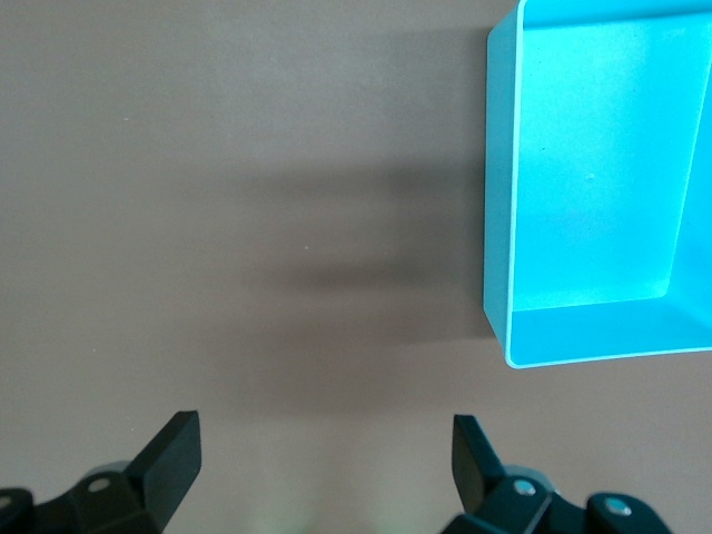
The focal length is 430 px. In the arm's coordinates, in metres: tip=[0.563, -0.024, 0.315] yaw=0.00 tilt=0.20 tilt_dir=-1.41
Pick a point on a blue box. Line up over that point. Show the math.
Blue box: pixel (599, 186)
Going straight down, the gripper lands at: (336, 233)
Gap right in the image ~ 0.283 m
Gap up in the image ~ 0.047 m
Image right, in the arm's axes = (cos(yaw), sin(yaw)) = (cos(0.00), sin(0.00)) = (1.000, 0.000)
Image up, in the arm's axes = (-sin(yaw), cos(yaw)) = (0.000, 1.000)
Move = gap right * image right + gap up * image up = 0.283 * (1.000, 0.000) + 0.047 * (0.000, 1.000) = (0.283, 0.047) m
Goal = tip + move = (0.563, -0.024) + (0.283, 0.047) = (0.846, 0.023) m
Distance to move = sqrt(0.283**2 + 0.047**2) = 0.287 m
Lined up before the move (within 0.02 m)? 0.287 >= 0.02, so no
